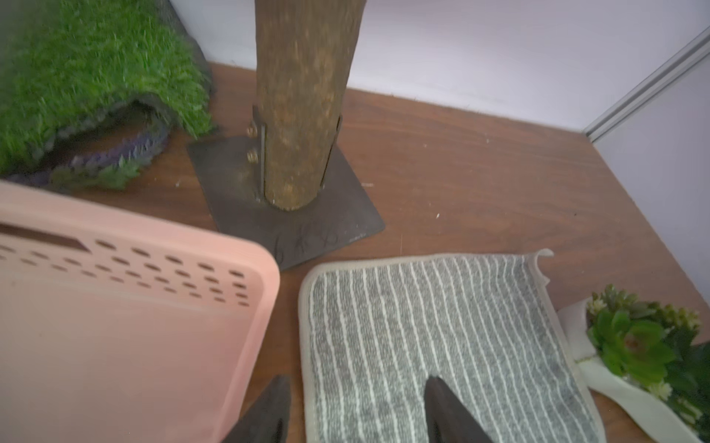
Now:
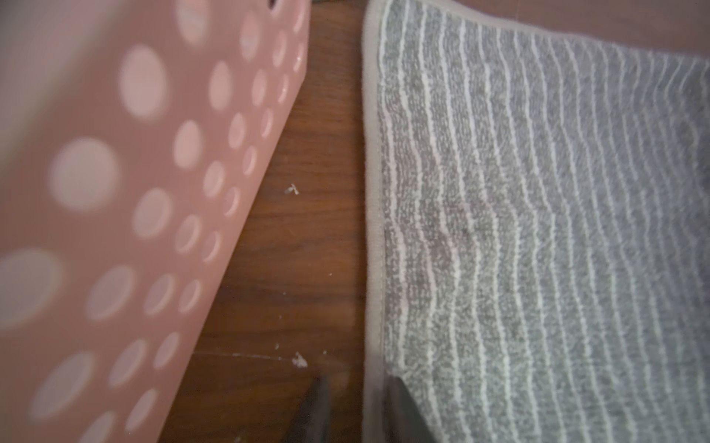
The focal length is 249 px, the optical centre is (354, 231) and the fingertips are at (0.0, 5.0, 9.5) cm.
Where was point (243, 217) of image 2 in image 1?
out of view
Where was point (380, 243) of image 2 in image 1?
out of view
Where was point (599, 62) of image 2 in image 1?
[455, 273]
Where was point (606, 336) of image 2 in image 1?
out of view
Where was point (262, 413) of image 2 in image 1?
out of view
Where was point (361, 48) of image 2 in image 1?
[297, 314]
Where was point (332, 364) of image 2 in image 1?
out of view
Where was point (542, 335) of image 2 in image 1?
out of view
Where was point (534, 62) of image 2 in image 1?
[413, 284]
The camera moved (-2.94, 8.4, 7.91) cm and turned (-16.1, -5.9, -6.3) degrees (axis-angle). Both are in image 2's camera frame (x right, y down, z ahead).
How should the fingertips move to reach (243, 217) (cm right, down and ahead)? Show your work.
Match in image 1: out of view, so can't triangulate
Estimated depth ≈ 10.0 cm
Right of the camera = (x - centre x) * depth / focal length = (243 - 354) * 10.0 / 249 = -4.5 cm
Down from the camera = (y - centre y) * depth / focal length = (217 - 231) * 10.0 / 249 = -0.6 cm
Offset = (right, down, depth) - fingertips = (-4.5, -0.6, 10.0) - (0.0, 5.0, 9.5) = (-4.5, -5.6, 0.5) cm
Is that point where the fingertips would close? no
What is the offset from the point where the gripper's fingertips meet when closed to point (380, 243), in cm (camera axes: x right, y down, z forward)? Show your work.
Match in image 1: out of view, so can't triangulate
Estimated depth ≈ 11.2 cm
Right of the camera = (x - centre x) * depth / focal length = (380 - 354) * 11.2 / 249 = 1.2 cm
Down from the camera = (y - centre y) * depth / focal length = (243 - 231) * 11.2 / 249 = 0.5 cm
Offset = (right, down, depth) - fingertips = (1.2, 0.5, 11.2) - (0.0, 5.0, 9.5) = (1.2, -4.5, 1.7) cm
Is that point where the fingertips would close? no
